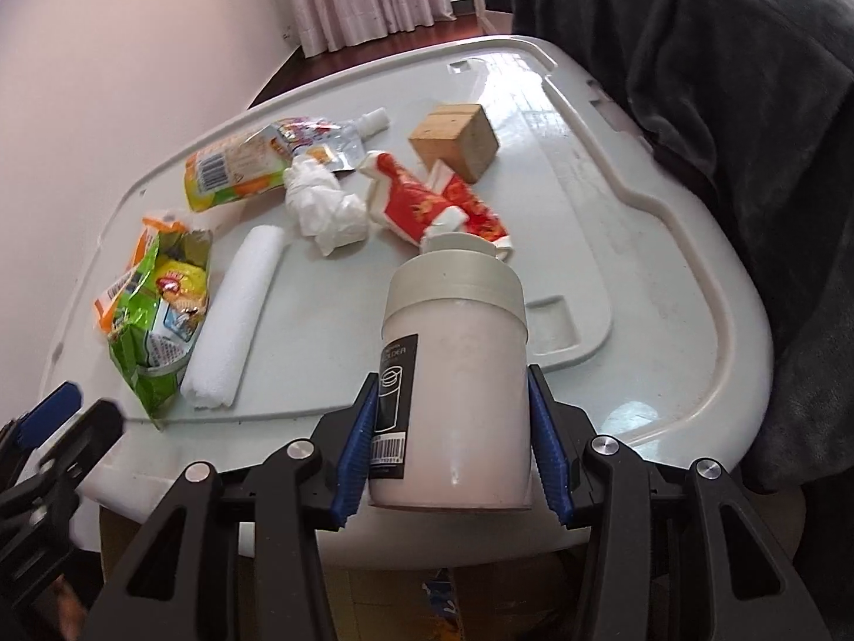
- Which arrow key, right or left, moves a cursor on this image from the white cylindrical bottle located at <452, 418> toward the white tissue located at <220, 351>? Answer in JSON.
- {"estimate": "left"}
- In the camera image, which way does the gripper travel when it goes straight from the white tissue over to the white cylindrical bottle located at <452, 418>: left or right? Answer in JSON.
- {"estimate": "right"}
- A hand reaching in from which edge of the photo is more likely to knock the green snack bag located at <161, 306>, right or left? Answer in JSON.
- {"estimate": "left"}
- Which side edge of the image, left or right, would the green snack bag located at <161, 306> reach if pushed sideways along the longest route out? Answer in JSON.
- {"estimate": "right"}
